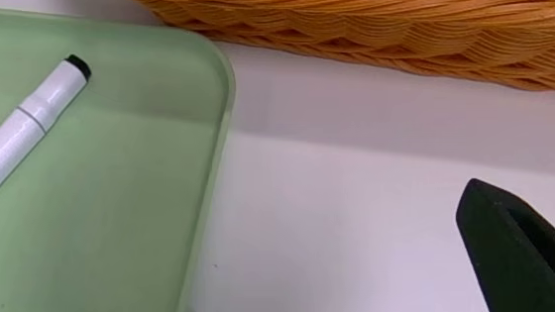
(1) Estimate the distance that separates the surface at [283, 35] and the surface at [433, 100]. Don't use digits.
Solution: eight centimetres
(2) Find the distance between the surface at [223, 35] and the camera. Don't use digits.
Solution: thirty-two centimetres
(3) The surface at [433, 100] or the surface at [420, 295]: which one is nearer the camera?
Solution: the surface at [420, 295]
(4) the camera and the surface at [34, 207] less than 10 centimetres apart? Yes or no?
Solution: no
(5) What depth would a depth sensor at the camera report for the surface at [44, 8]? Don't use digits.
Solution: thirty-three centimetres
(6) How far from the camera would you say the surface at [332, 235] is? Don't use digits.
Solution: twenty-nine centimetres
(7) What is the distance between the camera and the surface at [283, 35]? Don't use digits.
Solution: thirty-one centimetres
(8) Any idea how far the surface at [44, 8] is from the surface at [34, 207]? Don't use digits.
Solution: eleven centimetres
